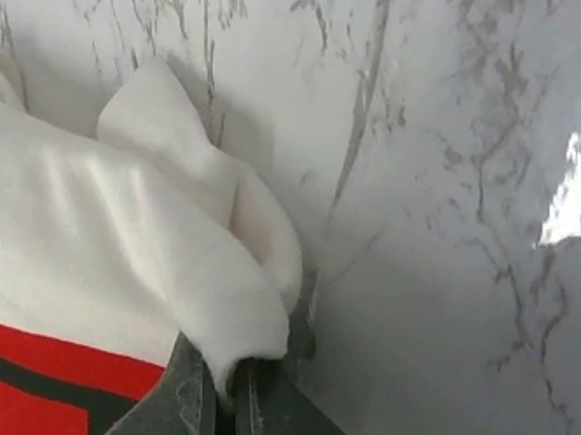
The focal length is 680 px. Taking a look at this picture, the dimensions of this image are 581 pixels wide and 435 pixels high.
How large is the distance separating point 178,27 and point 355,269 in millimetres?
69

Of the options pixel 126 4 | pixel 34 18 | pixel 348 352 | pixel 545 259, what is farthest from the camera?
pixel 34 18

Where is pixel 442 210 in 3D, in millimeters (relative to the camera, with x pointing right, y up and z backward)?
(25, 1, -114)

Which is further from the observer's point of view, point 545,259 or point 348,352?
point 348,352

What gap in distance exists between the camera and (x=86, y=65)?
186mm

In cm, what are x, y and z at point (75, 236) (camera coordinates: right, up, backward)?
(-5.0, -0.4, -15.5)

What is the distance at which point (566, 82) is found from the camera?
9.7 cm

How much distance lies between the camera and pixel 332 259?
13.4cm

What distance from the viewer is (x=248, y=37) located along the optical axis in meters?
0.14

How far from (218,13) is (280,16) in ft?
0.06

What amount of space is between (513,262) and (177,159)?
0.07m

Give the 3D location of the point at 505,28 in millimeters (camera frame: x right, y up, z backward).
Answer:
(31, 27, -102)

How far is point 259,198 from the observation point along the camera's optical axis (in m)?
0.14

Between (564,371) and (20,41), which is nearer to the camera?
(564,371)

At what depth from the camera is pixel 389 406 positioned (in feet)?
0.42

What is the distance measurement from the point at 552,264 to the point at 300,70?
5.8cm

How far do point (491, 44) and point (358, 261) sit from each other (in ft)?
0.15

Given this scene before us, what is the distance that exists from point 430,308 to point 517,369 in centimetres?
1.7

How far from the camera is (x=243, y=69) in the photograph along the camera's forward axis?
14.2 cm

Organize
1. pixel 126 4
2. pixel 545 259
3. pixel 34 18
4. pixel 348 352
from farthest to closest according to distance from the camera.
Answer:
pixel 34 18 > pixel 126 4 > pixel 348 352 > pixel 545 259

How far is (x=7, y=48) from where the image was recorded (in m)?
0.22

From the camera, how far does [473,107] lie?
0.352ft

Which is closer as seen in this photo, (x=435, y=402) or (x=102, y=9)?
(x=435, y=402)
